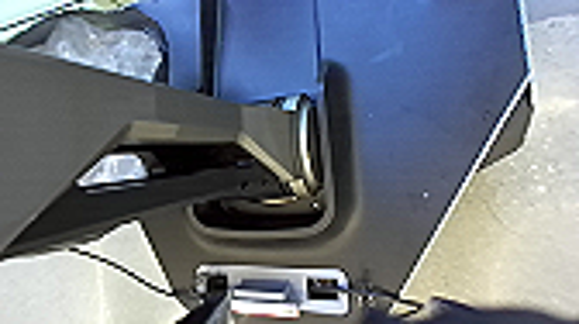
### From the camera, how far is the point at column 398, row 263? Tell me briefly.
The distance from the camera to the point at column 398, row 263 is 355mm.

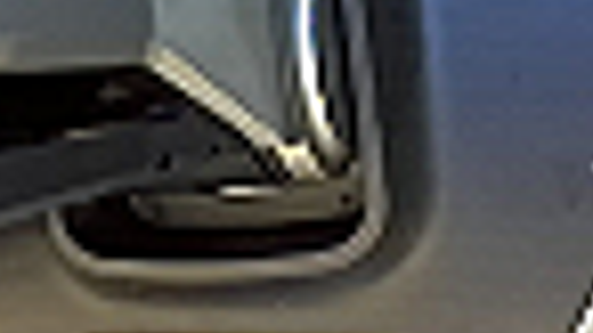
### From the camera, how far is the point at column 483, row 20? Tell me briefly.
The distance from the camera to the point at column 483, row 20 is 370mm.

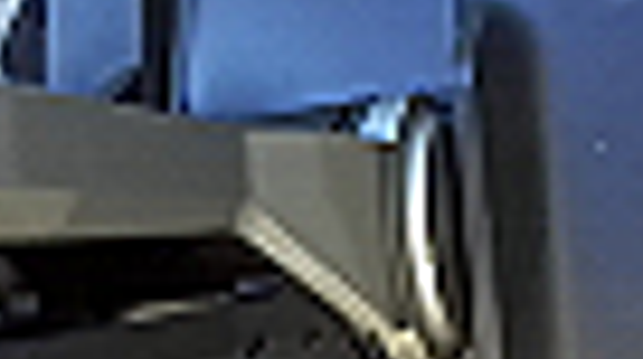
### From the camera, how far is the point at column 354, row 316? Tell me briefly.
The distance from the camera to the point at column 354, row 316 is 305mm.

